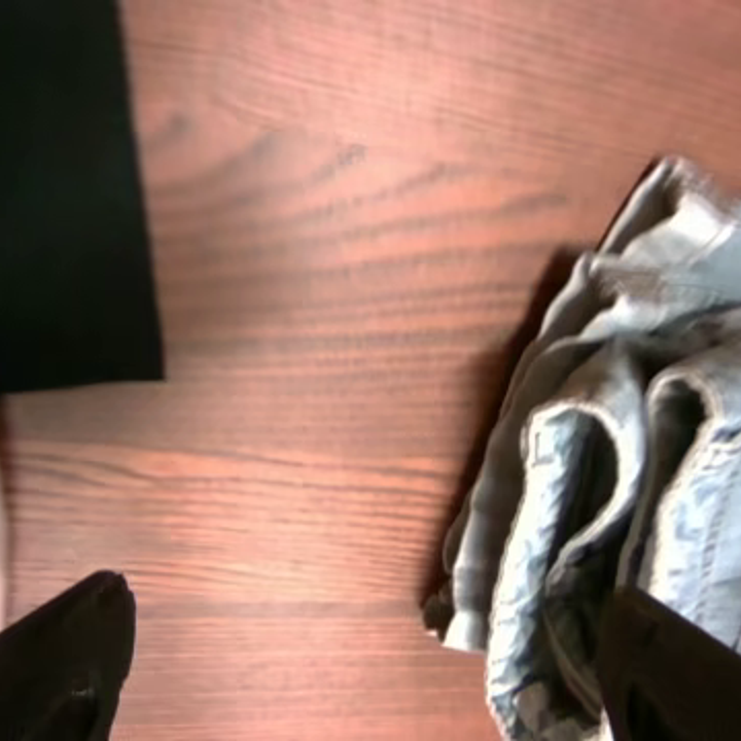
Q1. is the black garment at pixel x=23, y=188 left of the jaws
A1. yes

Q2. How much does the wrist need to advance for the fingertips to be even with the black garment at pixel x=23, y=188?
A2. Around 0.140 m to go.

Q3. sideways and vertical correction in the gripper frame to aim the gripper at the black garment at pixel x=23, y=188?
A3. You'd move 0.108 m to the left and 0.033 m up.

